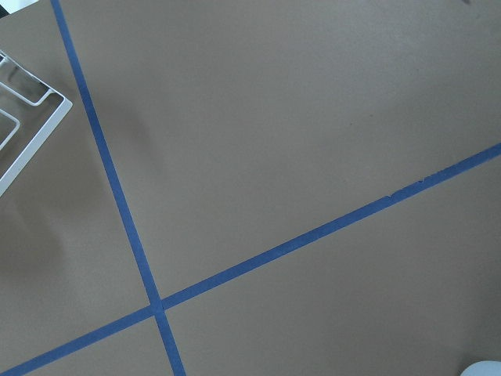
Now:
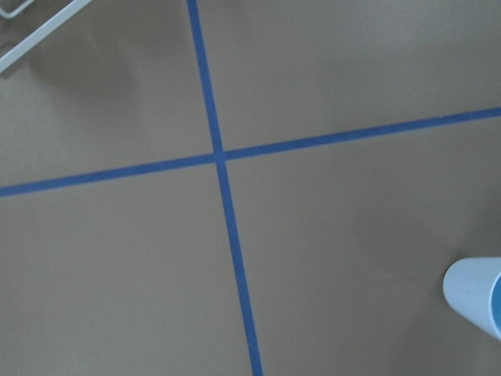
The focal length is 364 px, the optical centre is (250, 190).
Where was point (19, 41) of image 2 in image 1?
out of view
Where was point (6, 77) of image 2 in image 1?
out of view
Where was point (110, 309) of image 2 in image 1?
out of view
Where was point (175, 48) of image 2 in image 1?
[95, 207]
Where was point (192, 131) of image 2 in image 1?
[125, 286]
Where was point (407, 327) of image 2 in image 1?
out of view
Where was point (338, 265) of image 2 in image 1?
out of view
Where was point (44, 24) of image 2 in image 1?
out of view
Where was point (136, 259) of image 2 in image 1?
out of view
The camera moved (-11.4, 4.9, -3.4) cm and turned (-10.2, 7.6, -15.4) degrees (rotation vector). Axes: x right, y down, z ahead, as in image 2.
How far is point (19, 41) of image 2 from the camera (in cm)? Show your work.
Match in image 1: out of view, so can't triangulate
Depth ≈ 35.4 cm
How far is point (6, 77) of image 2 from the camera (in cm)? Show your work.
Match in image 1: out of view, so can't triangulate
Depth ≈ 35.2 cm
